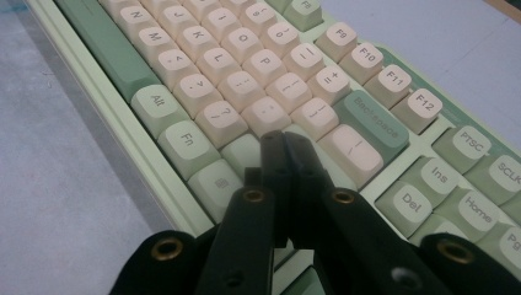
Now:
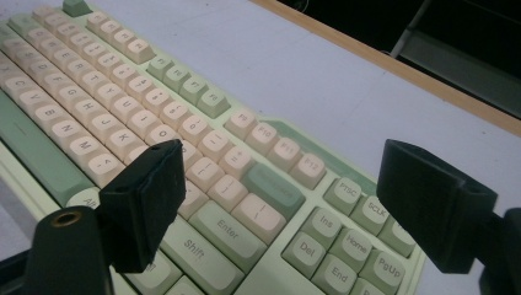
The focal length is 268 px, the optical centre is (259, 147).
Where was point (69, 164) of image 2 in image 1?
[137, 54]
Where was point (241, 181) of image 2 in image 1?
[333, 107]
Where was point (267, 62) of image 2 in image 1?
out of view
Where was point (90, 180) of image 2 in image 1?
[156, 75]
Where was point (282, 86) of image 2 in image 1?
[374, 16]
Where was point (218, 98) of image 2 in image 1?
[312, 7]
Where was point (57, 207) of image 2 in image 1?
[121, 99]
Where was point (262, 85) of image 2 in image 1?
[351, 12]
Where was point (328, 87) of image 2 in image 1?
[431, 27]
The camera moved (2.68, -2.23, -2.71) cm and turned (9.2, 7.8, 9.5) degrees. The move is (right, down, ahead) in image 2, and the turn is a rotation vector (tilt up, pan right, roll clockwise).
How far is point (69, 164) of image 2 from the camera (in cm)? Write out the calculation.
Same point in image 1: (137, 54)
Lens distortion: small
Corrected for the turn = (137, 54) rotated by (-9.2, -7.8, -9.5) degrees = (84, 120)
Disparity in y = 120 − 164 = -44 px
Pixels from centre = 120 − 147 = -27 px
Depth = (focal length × move down − pixels from centre × move ahead) ÷ disparity = (268 × (-2.23) − (-27) × (-2.71)) ÷ (-44) = (-597.64 − 73.17) ÷ (-44) = -670.81 ÷ (-44) = 15.2 cm
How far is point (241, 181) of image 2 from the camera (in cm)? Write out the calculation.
Same point in image 1: (333, 107)
Lens distortion: small
Corrected for the turn = (333, 107) rotated by (-9.2, -7.8, -9.5) degrees = (291, 142)
Disparity in x = 291 − 241 = 50 px
Pixels from centre = 291 − 259 = 32 px
Depth = (focal length × move right − pixels from centre × move ahead) ÷ disparity = (268 × 2.68 − 32 × (-2.71)) ÷ 50 = (718.24 − (-86.72)) ÷ 50 = 804.96 ÷ 50 = 16.1 cm
